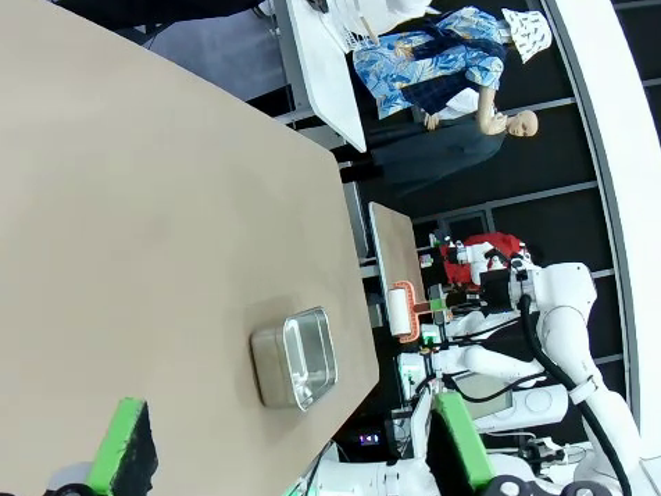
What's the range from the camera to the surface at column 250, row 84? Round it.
Looking through the camera, the surface at column 250, row 84 is about 2.94 meters away.
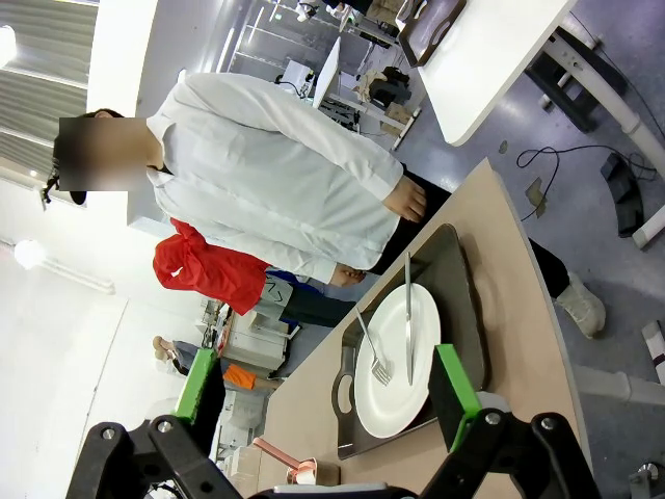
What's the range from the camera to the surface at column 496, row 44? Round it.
Looking through the camera, the surface at column 496, row 44 is about 0.64 meters away.
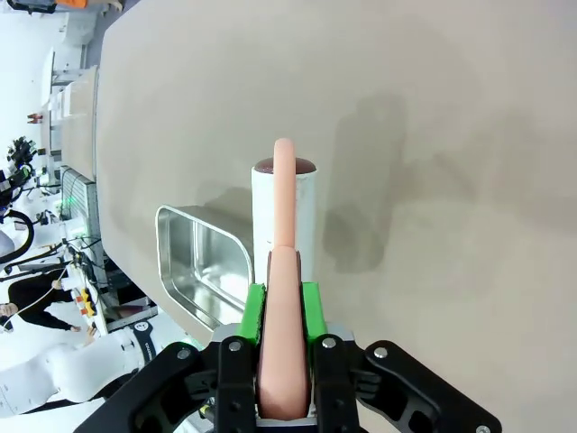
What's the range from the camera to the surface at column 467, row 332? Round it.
Looking through the camera, the surface at column 467, row 332 is about 0.21 meters away.
